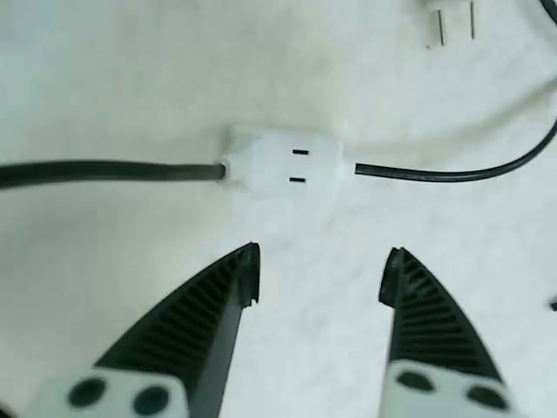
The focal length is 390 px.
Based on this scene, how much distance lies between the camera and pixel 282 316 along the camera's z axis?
19.8cm

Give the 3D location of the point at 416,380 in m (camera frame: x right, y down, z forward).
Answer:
(0.025, 0.033, 0.076)

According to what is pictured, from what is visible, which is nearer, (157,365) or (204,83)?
(157,365)

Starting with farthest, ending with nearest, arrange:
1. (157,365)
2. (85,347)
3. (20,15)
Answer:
1. (85,347)
2. (20,15)
3. (157,365)

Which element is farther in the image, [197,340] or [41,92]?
[41,92]

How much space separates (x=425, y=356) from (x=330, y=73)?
0.430 ft

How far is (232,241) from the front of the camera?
188mm

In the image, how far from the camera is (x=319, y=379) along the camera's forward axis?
207mm

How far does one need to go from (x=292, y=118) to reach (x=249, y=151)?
0.97 inches

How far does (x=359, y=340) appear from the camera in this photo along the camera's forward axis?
20.5 centimetres

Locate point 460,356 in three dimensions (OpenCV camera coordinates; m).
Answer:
(0.037, 0.031, 0.084)

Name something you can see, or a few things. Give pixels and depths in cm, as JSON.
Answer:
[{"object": "white outlet socket", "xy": [283, 168], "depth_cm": 18.3}]

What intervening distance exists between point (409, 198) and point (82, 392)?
15.9 centimetres

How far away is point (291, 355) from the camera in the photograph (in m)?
0.20

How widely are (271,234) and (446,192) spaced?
87mm

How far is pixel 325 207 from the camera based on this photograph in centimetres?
18.9

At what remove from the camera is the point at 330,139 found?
182mm

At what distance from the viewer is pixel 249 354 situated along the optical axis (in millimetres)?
201
